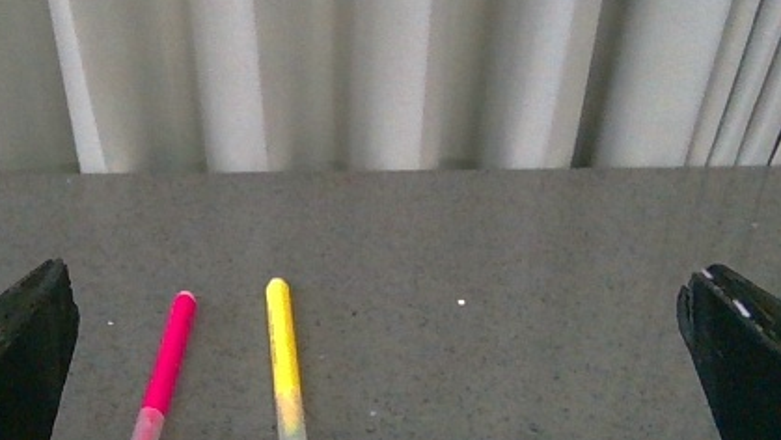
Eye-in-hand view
Relative to where the jaws point in the wrist view, the yellow marker seen at [282, 343] is 0.287 m down.
The axial distance from the jaws to the yellow marker seen at [282, 343] is 0.258 m.
Measured against the claw, the yellow marker seen at [282, 343] lies left.
